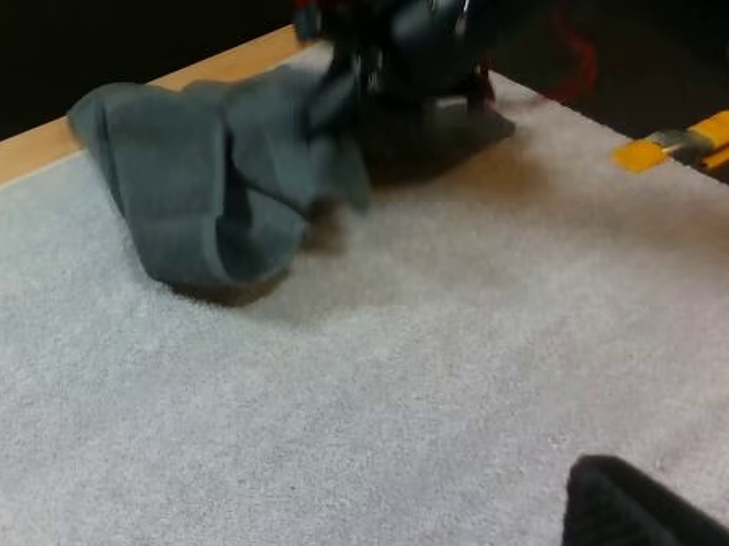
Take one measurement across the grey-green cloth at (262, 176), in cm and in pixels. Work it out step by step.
Physical span ≈ 17.4 cm
Edge pixels: (112, 193), (364, 166)
Span in the image = √((364 - 112)² + (193 - 166)²) = 253 px
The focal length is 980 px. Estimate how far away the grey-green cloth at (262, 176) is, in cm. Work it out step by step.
Distance from the camera = focal length × physical span / span in the image = 980 × 17.4 / 253 = 67.4 cm
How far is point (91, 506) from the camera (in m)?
0.49
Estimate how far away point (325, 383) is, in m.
0.56
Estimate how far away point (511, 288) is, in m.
0.61
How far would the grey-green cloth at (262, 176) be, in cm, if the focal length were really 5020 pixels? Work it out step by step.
Distance from the camera = focal length × physical span / span in the image = 5020 × 17.4 / 253 = 345.2 cm
